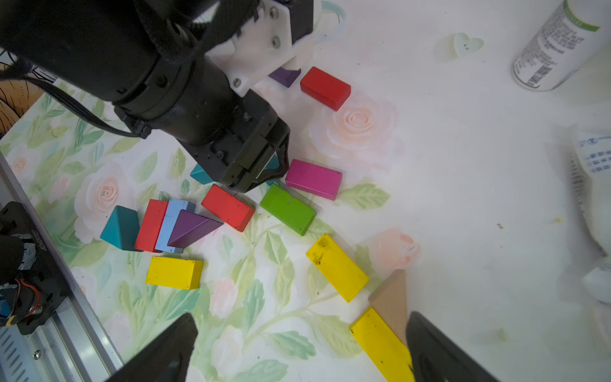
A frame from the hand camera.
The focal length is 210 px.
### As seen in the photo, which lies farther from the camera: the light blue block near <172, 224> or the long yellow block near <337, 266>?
The light blue block, by depth.

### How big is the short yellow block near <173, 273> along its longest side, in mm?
It comes to about 62mm.

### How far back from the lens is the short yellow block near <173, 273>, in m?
It's 0.243m away.

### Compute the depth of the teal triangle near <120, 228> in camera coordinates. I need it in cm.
It's 25.7cm away.

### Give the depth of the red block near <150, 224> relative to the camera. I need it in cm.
26.4cm, roughly.

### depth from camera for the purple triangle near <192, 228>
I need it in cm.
Around 23.8cm.

